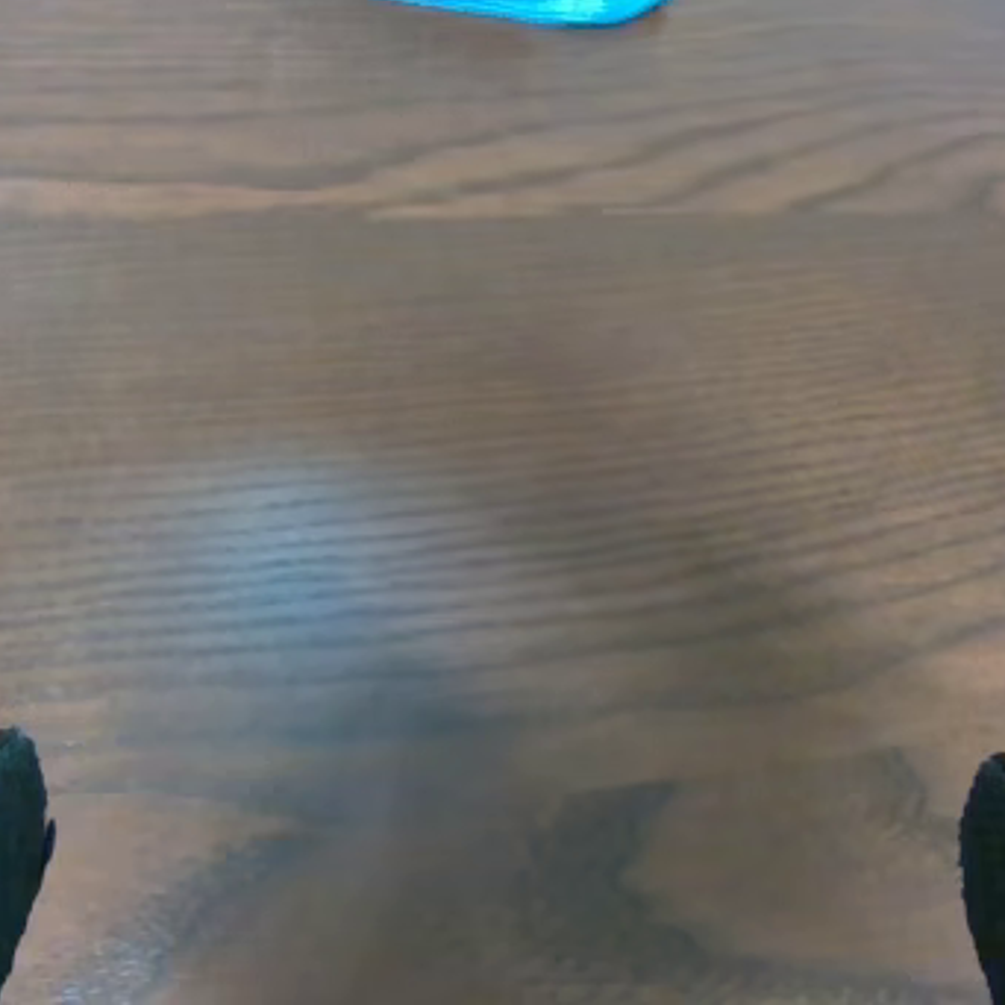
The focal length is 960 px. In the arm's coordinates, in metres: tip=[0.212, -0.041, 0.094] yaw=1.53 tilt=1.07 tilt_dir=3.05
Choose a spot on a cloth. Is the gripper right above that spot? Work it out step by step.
Cloth: at (545, 1)
Spot straight below the gripper: (442, 988)
Gap right in the picture ≈ 0.023 m
Gap up in the picture ≈ 0.332 m
Picture right, in the arm's axes = (cos(yaw), sin(yaw)) = (cos(1.53), sin(1.53)) = (0.041, 0.999)
Picture up, in the arm's axes = (-sin(yaw), cos(yaw)) = (-0.999, 0.041)
Move = gap right · picture right + gap up · picture up = 0.023 · (0.041, 0.999) + 0.332 · (-0.999, 0.041) = (-0.331, 0.037) m
Goal = tip + move = (0.212, -0.041) + (-0.331, 0.037) = (-0.119, -0.004) m
Distance to move = √((-0.331)² + 0.037²) = 0.333 m
Lined up (within 0.02 m)? 0.333 ≥ 0.02, so no
